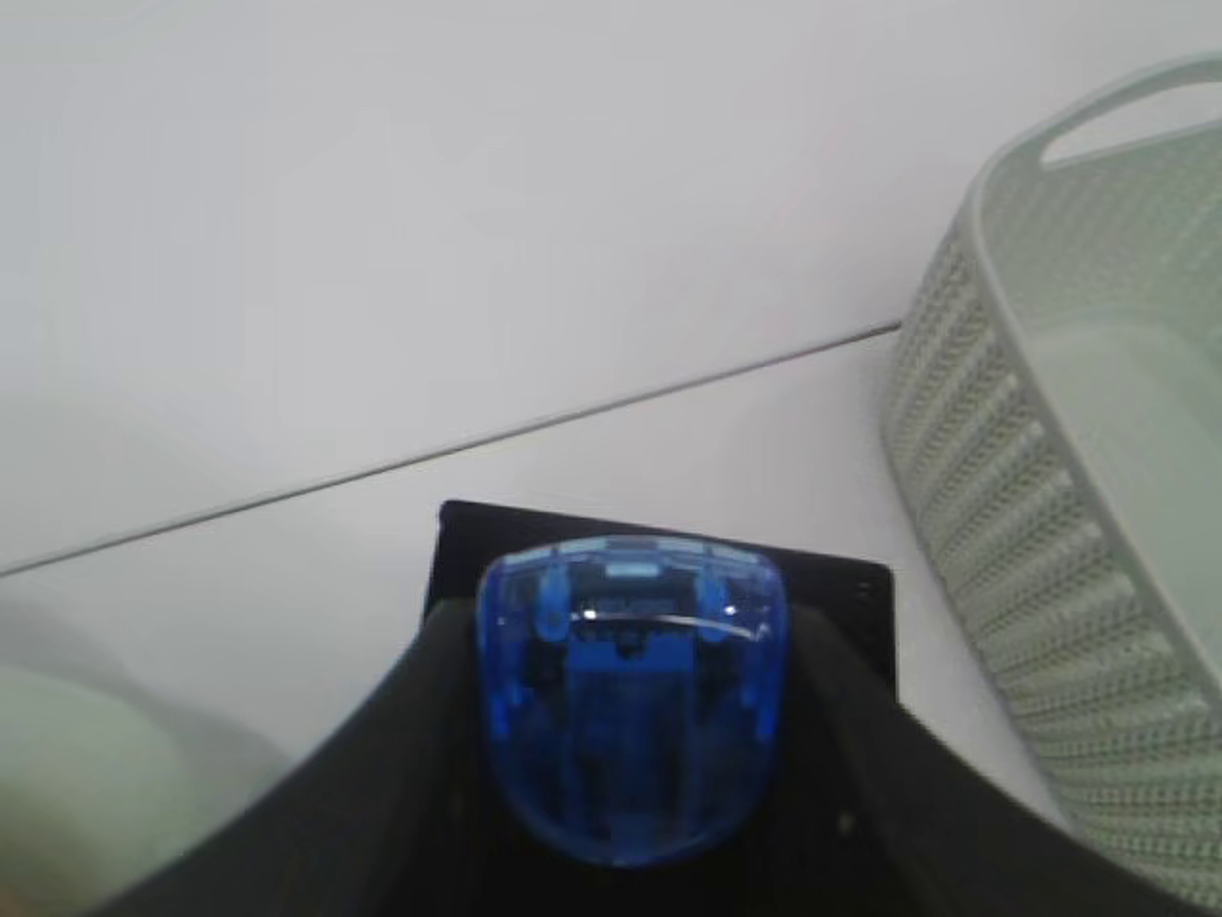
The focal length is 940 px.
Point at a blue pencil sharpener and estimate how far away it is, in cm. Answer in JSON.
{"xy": [629, 698], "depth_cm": 10.0}
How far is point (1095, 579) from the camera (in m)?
0.18
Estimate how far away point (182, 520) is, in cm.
24.4
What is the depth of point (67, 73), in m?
0.30
